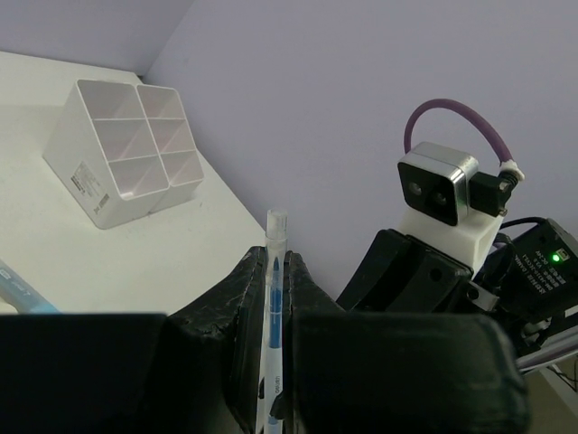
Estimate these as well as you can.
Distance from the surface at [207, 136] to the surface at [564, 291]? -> 74.5 centimeters
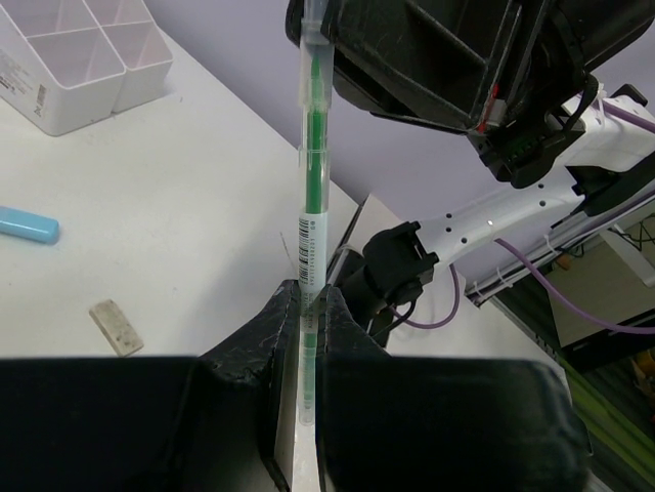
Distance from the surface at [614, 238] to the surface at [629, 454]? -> 296.0 centimeters
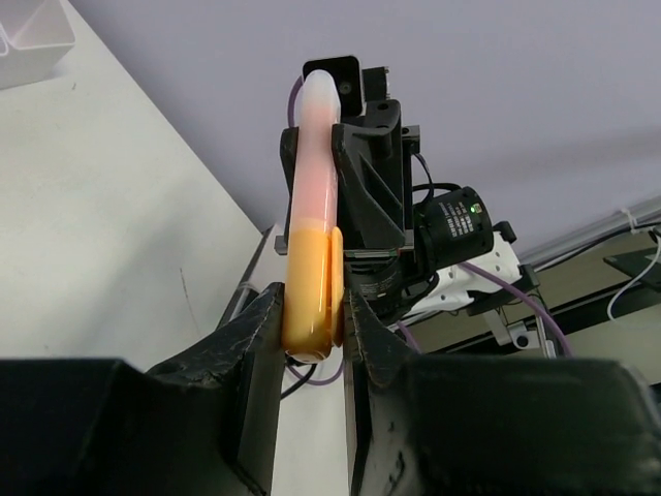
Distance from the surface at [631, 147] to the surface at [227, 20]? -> 64.9 centimeters
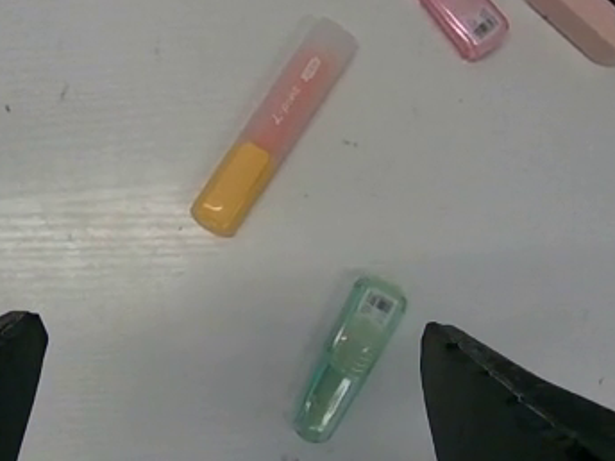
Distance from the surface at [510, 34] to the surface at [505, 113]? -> 4.1 centimeters
